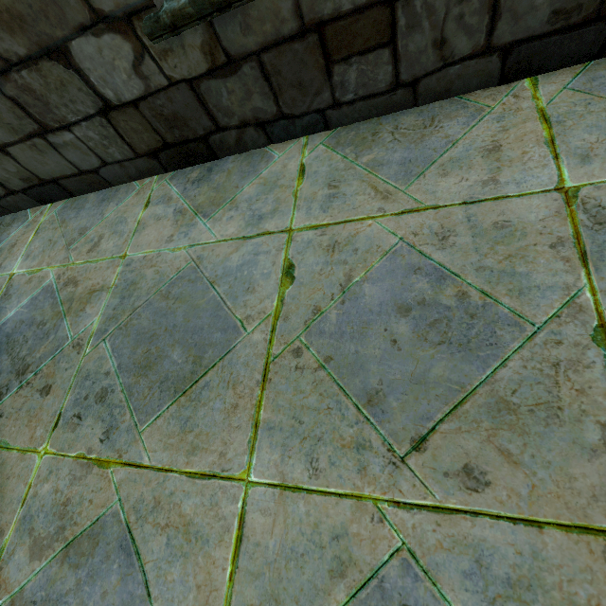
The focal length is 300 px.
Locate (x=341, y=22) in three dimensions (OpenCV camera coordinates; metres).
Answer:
(0.18, -1.30, 1.41)

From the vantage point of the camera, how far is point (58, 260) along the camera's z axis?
2.29 metres

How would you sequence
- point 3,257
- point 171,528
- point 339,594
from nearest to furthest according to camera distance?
point 339,594 < point 171,528 < point 3,257

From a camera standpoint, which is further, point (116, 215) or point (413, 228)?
point (116, 215)

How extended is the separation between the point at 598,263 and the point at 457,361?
0.62m

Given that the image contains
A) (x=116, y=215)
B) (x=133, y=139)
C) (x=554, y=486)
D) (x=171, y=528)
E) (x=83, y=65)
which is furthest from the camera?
(x=116, y=215)

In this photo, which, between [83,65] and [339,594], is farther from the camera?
[83,65]

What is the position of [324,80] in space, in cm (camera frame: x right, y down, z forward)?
(12, -121, 165)

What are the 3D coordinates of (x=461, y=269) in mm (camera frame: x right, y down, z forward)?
(663, -141, 1267)

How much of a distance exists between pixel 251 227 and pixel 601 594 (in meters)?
1.89

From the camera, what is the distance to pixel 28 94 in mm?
1823

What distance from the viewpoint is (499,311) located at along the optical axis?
1153mm

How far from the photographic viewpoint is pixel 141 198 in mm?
2277

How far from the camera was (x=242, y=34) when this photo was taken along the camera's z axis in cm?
148

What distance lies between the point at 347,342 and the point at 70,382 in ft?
5.27

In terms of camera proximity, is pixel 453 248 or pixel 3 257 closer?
pixel 453 248

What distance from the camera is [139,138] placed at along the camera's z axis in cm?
204

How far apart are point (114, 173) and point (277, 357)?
2.09 meters

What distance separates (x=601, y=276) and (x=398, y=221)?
78cm

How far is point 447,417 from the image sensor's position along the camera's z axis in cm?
107

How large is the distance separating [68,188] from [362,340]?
278cm

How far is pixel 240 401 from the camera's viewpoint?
4.42 ft

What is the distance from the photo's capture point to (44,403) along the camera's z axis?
1.73 meters
